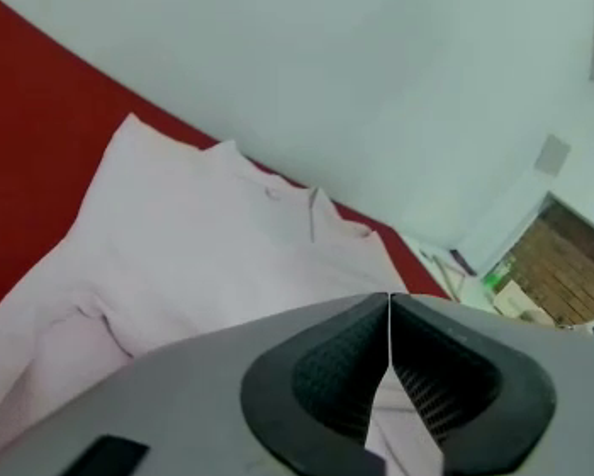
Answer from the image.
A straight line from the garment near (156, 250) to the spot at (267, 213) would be 193 millimetres long.
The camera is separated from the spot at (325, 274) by 350 millimetres.
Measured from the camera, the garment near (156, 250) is 209 millimetres away.
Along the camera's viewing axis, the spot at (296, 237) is 389 millimetres out.
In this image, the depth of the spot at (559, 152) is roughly 815 millimetres.
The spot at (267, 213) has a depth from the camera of 384 millimetres.
